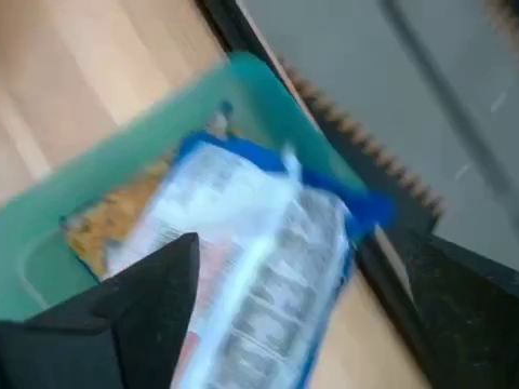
the blue-and-white Maruchan packet at <243, 249> along-axis offset from the gripper tips = 0.049 metres
end effector lateral offset to the blue-and-white Maruchan packet at <243, 249> = 0.021 metres left
